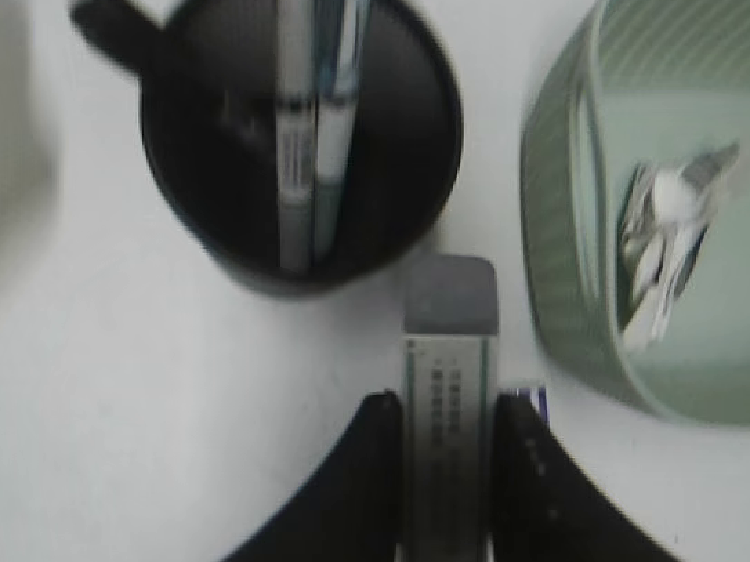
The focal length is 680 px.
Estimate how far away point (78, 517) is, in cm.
24.9
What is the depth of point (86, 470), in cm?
25.2
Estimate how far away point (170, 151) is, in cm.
17.9
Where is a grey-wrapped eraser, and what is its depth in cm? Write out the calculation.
Position in the image: (452, 372)
Edge pixels: (405, 436), (490, 437)
Apparent size = √((490 − 405)² + (437 − 436)²) = 85 px
Actual size ≈ 1.4 cm
Depth = focal length × actual size / apparent size = 680 × 1.4 / 85 = 11.2 cm
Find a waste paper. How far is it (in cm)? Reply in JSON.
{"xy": [673, 242], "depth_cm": 30.8}
